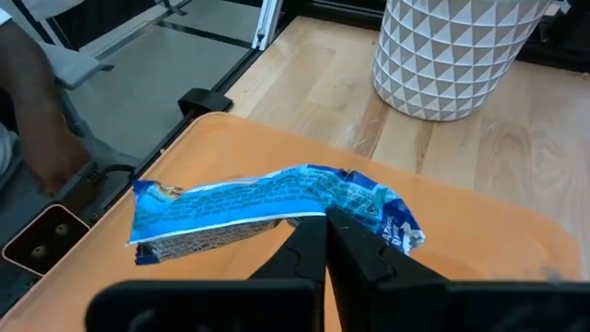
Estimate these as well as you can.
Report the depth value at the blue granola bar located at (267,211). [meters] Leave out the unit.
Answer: 0.107
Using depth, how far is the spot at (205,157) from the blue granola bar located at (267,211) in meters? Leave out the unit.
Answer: 0.204
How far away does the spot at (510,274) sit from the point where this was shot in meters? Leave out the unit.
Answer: 0.223
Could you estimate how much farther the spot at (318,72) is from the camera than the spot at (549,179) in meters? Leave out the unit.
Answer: 0.109
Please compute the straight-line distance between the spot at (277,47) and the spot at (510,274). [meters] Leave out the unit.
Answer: 0.374
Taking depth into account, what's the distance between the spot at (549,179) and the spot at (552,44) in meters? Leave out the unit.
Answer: 0.212
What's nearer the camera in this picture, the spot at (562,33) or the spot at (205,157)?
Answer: spot at (205,157)
